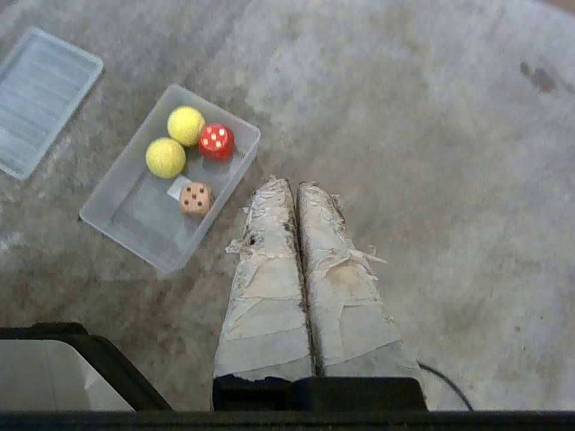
The true width of the tan die near (196, 198) is 5 centimeters.
The true width of the red die near (217, 140) is 6 centimeters.
The camera is separated from the red die near (217, 140) by 64 centimeters.
As for the ribbed translucent lid near (26, 101) and the tan die near (196, 198), the farther away is the ribbed translucent lid.
